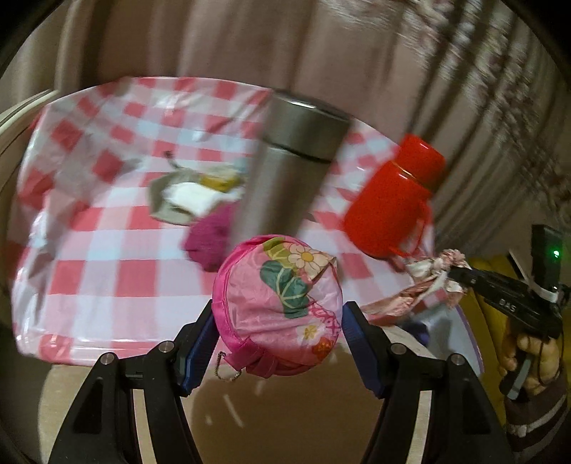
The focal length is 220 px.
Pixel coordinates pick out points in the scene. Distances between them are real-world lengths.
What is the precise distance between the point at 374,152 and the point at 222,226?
53.7cm

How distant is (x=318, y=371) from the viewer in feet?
0.71

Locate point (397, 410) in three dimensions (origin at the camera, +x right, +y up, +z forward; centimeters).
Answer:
(3.3, -4.6, 4.2)

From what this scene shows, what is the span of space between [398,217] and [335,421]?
30.9cm

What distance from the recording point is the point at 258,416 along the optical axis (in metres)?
0.16

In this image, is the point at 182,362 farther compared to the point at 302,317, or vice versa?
the point at 302,317

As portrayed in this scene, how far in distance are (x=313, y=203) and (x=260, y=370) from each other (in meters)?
0.12

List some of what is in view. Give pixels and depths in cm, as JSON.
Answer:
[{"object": "checked tablecloth", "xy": [107, 250], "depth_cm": 22.9}, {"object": "round floral pouch", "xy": [278, 303], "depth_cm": 9.0}]

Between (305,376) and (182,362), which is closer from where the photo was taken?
(182,362)

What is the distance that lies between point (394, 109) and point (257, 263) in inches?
26.57

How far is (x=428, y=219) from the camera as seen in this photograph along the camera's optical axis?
300 mm

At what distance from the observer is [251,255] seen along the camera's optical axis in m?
0.10

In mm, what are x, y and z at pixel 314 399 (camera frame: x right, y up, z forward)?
(35, -162, 191)

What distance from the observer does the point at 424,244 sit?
470mm

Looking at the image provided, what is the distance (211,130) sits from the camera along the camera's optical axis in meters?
0.48

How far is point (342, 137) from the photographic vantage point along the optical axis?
0.12m

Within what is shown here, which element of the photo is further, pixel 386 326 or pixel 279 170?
pixel 386 326

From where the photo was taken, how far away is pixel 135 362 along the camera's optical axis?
62 mm
